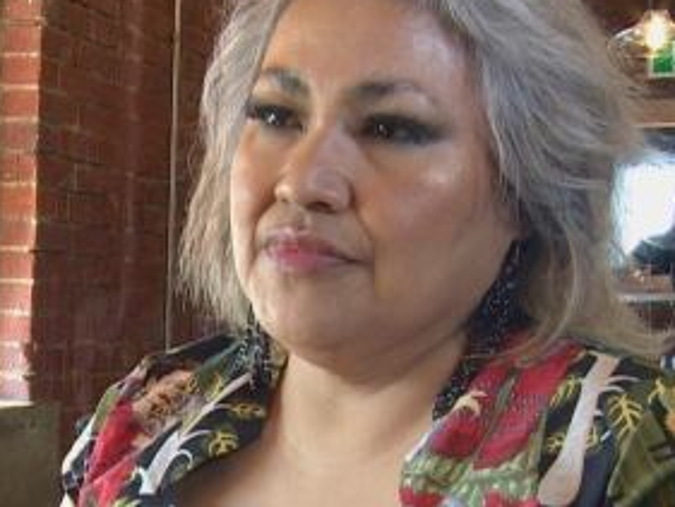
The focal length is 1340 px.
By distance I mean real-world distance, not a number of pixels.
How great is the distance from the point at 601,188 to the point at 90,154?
6.95ft

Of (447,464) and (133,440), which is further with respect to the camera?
(133,440)

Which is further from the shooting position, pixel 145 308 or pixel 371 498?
pixel 145 308

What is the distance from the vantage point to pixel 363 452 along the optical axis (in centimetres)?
131

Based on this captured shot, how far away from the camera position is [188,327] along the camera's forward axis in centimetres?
390

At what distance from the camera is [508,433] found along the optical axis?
1190 mm

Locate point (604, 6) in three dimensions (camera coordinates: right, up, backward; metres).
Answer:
(1.65, 1.56, -8.93)

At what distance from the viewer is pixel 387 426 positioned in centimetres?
131

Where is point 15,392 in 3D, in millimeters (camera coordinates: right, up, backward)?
(-748, -325, -3056)

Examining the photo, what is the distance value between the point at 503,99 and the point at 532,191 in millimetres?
95

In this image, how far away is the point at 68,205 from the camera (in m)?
3.20

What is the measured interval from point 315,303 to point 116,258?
2.27m

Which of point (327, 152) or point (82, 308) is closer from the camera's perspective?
point (327, 152)

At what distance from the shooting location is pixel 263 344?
1.49 meters

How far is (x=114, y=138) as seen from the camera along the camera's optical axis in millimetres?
3439

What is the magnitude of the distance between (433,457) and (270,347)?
1.14ft

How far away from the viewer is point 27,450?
304 cm

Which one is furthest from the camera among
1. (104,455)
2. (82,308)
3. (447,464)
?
(82,308)

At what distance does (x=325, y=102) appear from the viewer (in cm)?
131

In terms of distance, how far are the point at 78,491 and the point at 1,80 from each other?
73.5 inches

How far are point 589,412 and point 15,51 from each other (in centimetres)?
223

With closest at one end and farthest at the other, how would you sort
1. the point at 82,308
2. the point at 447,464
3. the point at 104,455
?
the point at 447,464, the point at 104,455, the point at 82,308

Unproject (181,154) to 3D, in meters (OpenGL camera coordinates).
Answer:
(-0.44, 0.28, -3.79)
